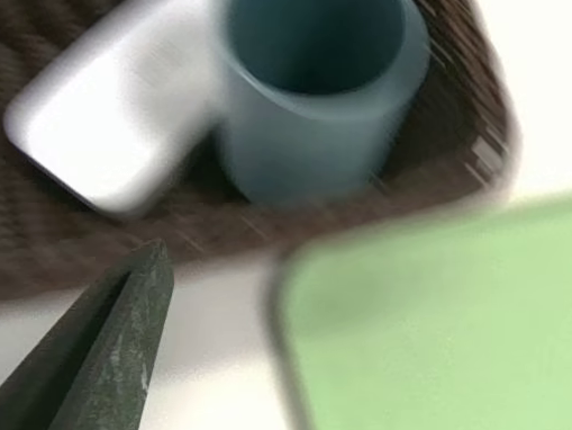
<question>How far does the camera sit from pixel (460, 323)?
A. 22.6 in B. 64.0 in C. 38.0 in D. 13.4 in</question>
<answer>D.</answer>
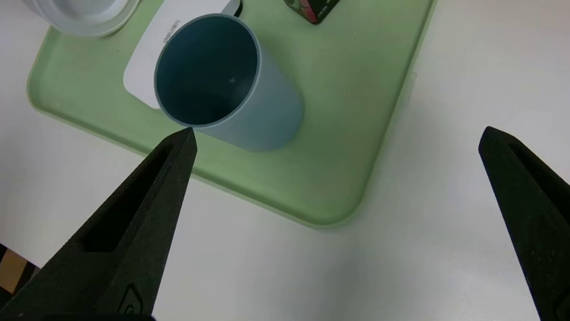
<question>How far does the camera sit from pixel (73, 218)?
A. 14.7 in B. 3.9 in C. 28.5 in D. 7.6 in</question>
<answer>A.</answer>
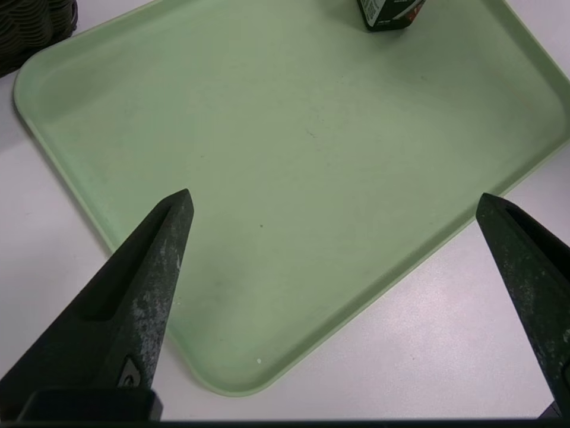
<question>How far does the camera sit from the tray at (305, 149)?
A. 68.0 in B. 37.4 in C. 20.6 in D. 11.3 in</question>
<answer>D.</answer>
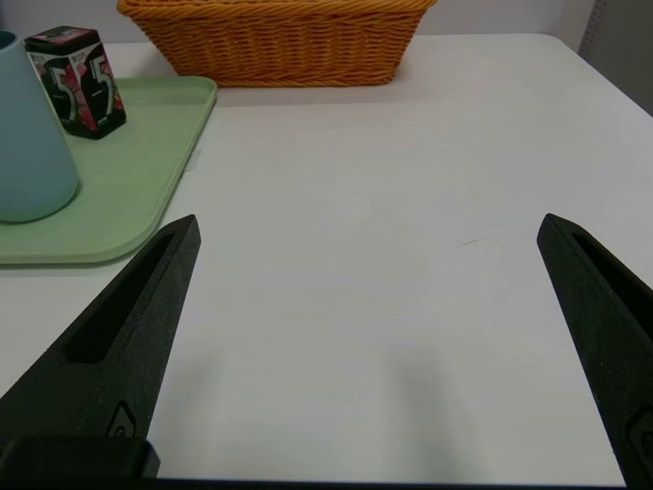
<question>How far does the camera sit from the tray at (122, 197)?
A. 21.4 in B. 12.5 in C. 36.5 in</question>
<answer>B.</answer>
